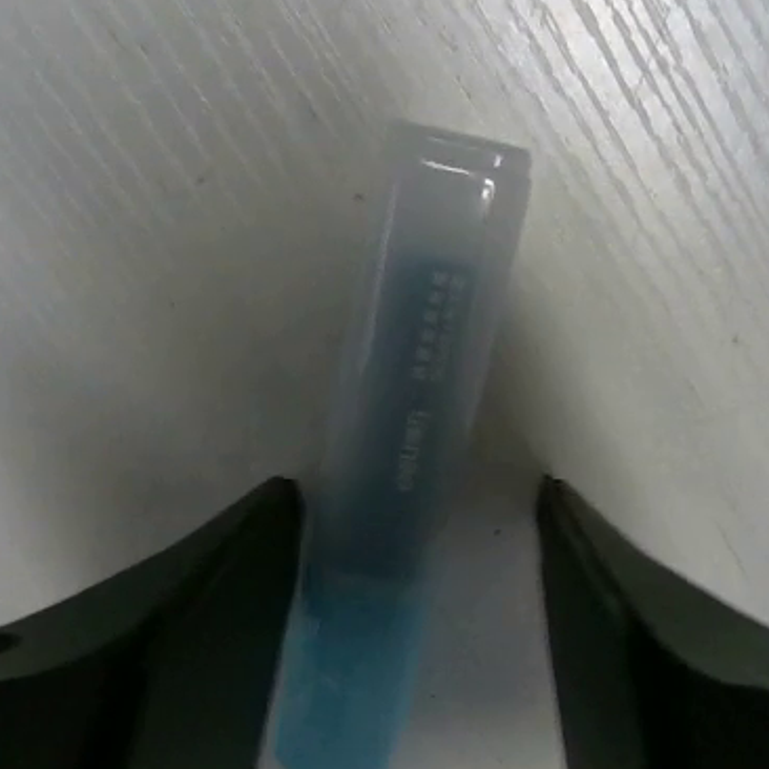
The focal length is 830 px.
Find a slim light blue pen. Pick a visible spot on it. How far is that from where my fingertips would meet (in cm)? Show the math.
Where the fingertips would meet: at (417, 499), depth ≈ 14.9 cm
Slim light blue pen: at (454, 204), depth ≈ 12.9 cm
Ahead = object depth − fingertip depth = 12.9 − 14.9 = -2.0 cm
Right of the fingertips ≈ 0.7 cm
Down from the fingertips ≈ -4.8 cm
Straight-line distance = √(ahead² + right² + down²) = √((-2.0)² + 0.7² + (-4.8)²) = 5.2 cm
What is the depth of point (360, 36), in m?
0.121
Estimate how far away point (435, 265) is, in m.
0.132
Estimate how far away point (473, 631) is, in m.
0.157
